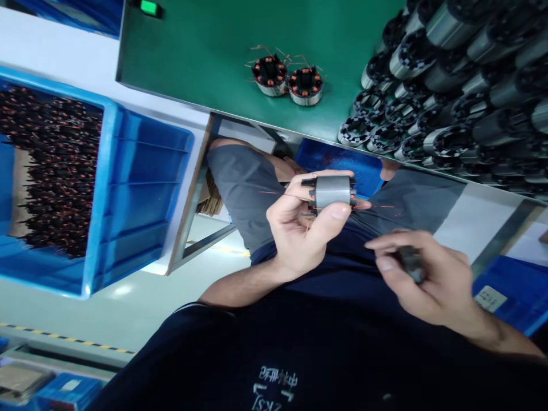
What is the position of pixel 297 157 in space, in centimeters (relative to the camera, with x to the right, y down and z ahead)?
(12.2, -31.8, 88.1)

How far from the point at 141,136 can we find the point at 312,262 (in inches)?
15.34

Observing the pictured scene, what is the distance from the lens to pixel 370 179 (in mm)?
961

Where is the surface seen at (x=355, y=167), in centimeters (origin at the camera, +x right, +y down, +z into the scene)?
(47.8, -29.4, 97.8)

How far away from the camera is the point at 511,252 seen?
0.342 meters

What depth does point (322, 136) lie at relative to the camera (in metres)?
0.297

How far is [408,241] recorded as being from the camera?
0.130 metres

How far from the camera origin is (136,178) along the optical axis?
0.396 metres

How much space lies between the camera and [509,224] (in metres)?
0.362

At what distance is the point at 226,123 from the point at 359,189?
2.740 feet

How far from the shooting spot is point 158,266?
59.8 cm

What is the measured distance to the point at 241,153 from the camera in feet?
1.423

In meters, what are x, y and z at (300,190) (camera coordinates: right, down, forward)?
(0.023, -0.017, 0.153)

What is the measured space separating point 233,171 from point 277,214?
293mm

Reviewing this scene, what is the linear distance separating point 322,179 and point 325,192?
0.016 m

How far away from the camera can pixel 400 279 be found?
0.445ft

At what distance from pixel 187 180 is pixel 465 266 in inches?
21.23
